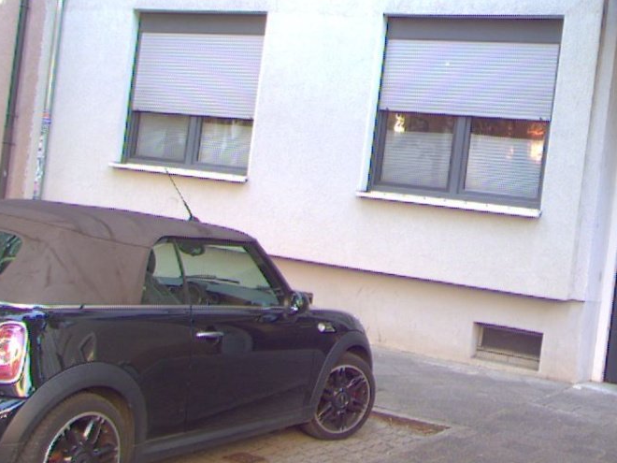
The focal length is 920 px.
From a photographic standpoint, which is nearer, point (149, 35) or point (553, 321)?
point (553, 321)

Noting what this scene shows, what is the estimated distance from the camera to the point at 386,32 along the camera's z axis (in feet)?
33.7

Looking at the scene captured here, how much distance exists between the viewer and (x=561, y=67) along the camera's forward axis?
29.2ft

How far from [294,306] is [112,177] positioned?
693 cm

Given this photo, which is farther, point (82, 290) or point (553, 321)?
point (553, 321)

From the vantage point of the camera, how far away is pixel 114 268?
4.81 meters

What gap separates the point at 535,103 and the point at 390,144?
1.79m

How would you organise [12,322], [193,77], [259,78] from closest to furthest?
1. [12,322]
2. [259,78]
3. [193,77]

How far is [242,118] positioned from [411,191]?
2471 mm

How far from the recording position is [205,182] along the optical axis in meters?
11.5

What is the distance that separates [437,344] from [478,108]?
8.01 ft

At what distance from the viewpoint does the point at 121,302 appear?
4795 millimetres

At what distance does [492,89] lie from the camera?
31.1ft

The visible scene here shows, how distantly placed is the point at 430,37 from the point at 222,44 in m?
2.88

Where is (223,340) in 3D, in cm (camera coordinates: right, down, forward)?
(-45, 58, 530)

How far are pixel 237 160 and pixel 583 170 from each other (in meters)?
4.47

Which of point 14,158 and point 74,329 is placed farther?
point 14,158

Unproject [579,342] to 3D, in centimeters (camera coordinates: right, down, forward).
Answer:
(267, 106, 879)

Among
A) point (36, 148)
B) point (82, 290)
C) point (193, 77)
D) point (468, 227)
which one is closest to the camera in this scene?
point (82, 290)

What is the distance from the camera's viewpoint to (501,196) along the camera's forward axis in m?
9.37

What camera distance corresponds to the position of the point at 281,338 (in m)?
5.71

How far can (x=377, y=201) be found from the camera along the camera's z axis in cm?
1005

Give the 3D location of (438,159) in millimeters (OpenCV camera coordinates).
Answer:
(1422, -749, 9933)
